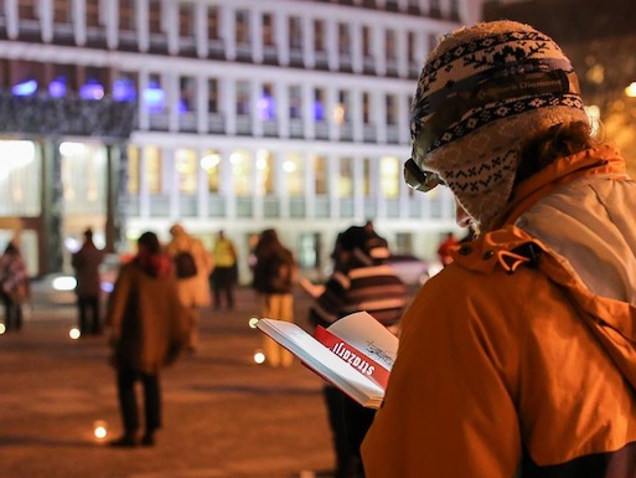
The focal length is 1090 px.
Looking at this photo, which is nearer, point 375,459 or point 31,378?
point 375,459

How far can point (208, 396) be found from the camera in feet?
40.4

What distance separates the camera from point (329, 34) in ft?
193

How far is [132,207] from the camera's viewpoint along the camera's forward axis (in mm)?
51447

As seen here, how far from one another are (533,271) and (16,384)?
42.2 feet

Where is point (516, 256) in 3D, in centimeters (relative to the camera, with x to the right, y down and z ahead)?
(28, 2, 153)

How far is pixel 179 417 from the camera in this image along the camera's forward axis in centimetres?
1092

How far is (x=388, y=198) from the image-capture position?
6111 centimetres

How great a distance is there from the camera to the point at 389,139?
61111mm

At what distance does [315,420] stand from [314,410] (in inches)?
24.3

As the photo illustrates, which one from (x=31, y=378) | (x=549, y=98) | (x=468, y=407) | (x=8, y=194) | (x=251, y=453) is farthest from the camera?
(x=8, y=194)

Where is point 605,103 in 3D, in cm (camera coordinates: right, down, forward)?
(1113, -523, 4251)

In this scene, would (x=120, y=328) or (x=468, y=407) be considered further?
(x=120, y=328)

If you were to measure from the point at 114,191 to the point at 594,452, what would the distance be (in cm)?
4862

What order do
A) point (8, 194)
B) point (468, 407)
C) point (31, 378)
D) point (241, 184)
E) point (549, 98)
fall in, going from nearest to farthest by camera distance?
point (468, 407), point (549, 98), point (31, 378), point (8, 194), point (241, 184)

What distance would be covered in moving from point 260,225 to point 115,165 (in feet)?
30.7

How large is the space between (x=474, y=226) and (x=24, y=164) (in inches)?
1864

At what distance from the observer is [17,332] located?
2168cm

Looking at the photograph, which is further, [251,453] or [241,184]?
[241,184]

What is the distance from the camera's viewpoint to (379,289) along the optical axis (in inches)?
321

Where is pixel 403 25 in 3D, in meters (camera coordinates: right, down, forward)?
(4.87, -12.14, 62.31)

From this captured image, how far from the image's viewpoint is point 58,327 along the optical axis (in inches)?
930

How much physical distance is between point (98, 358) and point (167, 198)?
3625 centimetres
